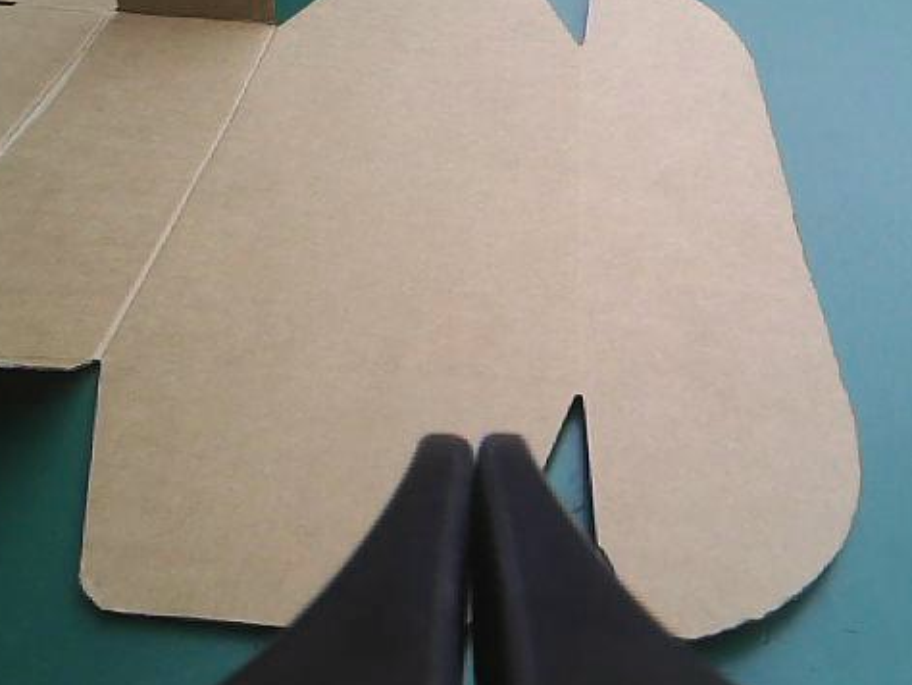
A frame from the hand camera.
[request] With 6 in more along my pointing direction, would I still be short of the lid near (464, 220)?
(a) No (b) Yes
[reply] b
[request] Is the gripper lined up with the lid near (464, 220) to within 2 in?
(a) No (b) Yes
[reply] a
